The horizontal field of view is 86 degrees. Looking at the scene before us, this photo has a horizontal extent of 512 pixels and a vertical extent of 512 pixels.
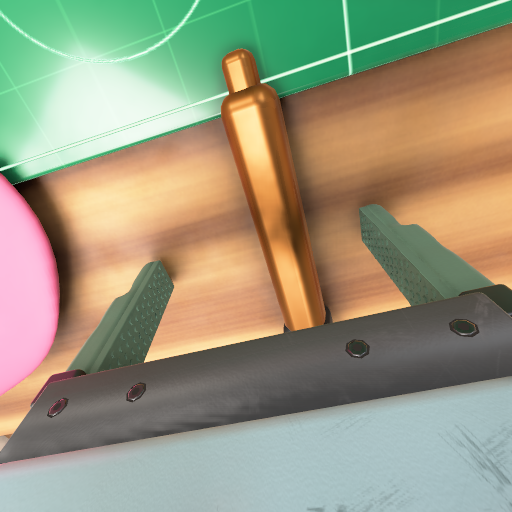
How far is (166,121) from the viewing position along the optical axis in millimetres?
117

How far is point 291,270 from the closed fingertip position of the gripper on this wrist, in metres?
0.025

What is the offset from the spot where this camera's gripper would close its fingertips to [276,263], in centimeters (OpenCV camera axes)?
(0.8, 0.7, -1.6)

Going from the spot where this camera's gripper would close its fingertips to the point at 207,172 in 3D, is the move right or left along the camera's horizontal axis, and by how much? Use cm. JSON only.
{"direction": "left", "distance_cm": 2.6}

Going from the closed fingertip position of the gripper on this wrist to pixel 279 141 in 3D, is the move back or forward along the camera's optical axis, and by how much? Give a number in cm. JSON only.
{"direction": "back", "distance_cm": 4.3}

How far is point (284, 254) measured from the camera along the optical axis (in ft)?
0.435

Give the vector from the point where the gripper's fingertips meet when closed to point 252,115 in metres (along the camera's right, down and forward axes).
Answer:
(-0.003, -0.050, -0.048)

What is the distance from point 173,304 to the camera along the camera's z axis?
0.178m

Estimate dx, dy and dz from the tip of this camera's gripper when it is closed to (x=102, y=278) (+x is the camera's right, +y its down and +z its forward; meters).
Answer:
(-0.096, 0.017, 0.014)

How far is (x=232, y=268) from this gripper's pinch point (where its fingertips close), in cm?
2.3

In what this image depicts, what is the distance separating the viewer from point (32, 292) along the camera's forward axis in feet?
0.472

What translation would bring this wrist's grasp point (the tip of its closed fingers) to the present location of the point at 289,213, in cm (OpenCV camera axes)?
(1.3, -1.6, -3.1)

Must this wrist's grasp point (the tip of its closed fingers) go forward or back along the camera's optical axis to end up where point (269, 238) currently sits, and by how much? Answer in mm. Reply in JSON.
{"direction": "back", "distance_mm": 23}

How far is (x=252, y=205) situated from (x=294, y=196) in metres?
0.019

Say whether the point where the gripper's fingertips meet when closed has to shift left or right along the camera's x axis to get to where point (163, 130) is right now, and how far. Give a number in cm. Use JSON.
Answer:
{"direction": "left", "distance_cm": 4.2}

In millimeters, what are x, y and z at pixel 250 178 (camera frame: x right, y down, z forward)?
(-2, -33, 118)

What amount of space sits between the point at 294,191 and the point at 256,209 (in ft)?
0.061

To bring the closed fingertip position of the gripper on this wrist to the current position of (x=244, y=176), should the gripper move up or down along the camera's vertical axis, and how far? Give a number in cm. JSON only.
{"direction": "up", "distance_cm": 3.1}

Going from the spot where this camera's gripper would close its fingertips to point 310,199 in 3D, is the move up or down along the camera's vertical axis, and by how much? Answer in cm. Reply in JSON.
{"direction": "up", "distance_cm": 2.6}

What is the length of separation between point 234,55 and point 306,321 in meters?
0.126
